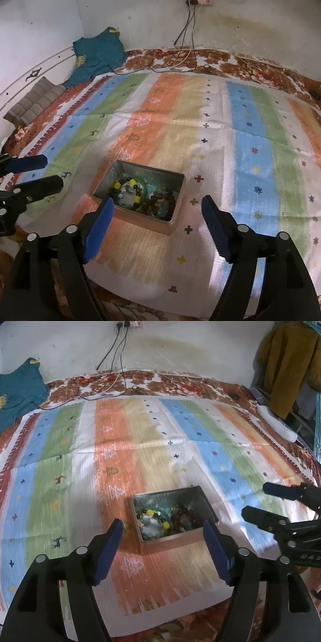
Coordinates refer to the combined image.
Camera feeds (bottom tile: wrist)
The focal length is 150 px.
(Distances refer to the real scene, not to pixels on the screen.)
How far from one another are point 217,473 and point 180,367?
94.8cm

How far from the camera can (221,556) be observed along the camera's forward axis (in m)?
0.077

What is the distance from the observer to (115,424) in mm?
499

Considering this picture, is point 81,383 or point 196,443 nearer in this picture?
point 196,443

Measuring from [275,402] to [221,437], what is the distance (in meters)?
0.786

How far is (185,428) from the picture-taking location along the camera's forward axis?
550mm

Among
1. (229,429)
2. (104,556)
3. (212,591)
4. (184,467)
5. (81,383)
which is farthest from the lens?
(81,383)

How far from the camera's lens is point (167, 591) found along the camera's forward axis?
199 millimetres

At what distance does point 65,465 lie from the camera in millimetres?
345

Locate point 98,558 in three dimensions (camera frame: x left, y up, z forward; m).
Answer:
(0.034, -0.042, 0.071)

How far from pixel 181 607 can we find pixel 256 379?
5.501ft

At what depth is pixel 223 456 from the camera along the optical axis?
1.589 ft

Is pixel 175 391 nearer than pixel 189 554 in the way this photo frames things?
No

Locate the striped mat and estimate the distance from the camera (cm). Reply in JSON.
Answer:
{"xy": [111, 444], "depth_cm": 42.5}

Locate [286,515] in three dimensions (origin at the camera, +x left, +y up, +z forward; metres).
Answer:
(-0.407, -0.110, 0.358)

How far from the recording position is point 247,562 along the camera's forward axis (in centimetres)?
6.4

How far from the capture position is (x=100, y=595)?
0.179 meters

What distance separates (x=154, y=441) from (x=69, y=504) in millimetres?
305
